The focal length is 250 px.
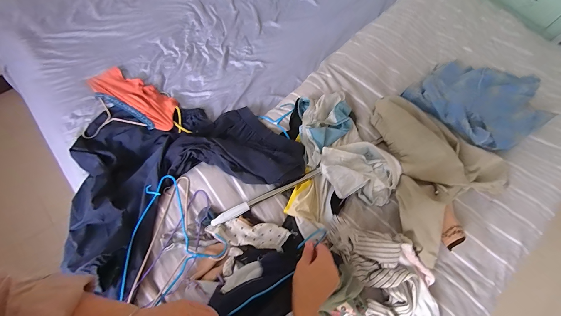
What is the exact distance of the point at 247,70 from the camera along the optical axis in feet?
3.282

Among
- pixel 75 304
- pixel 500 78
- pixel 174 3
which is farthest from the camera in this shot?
pixel 174 3

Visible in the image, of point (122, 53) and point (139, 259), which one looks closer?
point (139, 259)

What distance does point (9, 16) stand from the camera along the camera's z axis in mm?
1114

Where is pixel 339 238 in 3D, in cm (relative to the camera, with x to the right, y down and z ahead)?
(13.8, 18.9, 58.0)

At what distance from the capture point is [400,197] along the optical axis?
0.671m

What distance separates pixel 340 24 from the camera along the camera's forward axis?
3.660 ft

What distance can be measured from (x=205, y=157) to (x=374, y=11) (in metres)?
1.041

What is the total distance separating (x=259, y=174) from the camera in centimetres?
72.0

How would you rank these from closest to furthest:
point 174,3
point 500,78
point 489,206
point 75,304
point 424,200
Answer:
point 75,304
point 424,200
point 489,206
point 500,78
point 174,3

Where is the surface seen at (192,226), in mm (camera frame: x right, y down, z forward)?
(-246, 190, 689)

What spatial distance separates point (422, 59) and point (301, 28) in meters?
0.512

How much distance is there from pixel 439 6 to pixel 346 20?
36.6 centimetres

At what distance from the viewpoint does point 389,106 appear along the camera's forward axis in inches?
31.52

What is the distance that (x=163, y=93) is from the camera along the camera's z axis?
93.0cm

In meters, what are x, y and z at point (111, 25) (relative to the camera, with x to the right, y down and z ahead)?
(-0.721, -0.568, 1.058)

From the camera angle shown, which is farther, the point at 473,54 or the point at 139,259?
the point at 473,54

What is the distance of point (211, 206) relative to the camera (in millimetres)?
722

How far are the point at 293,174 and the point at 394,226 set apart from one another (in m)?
0.334

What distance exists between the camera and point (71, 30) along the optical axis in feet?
3.354

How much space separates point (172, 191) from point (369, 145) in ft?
2.011

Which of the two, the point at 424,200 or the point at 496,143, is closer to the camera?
the point at 424,200

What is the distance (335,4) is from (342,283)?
117.3 centimetres
